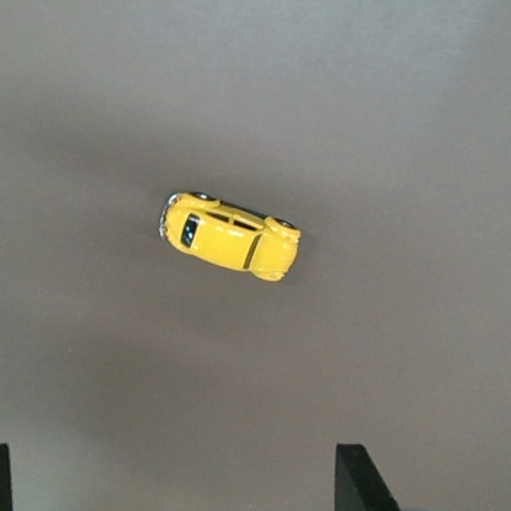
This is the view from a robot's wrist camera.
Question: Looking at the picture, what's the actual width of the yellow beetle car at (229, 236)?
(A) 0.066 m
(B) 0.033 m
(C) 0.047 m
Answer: C

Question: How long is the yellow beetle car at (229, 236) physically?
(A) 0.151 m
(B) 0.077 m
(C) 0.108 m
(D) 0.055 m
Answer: C

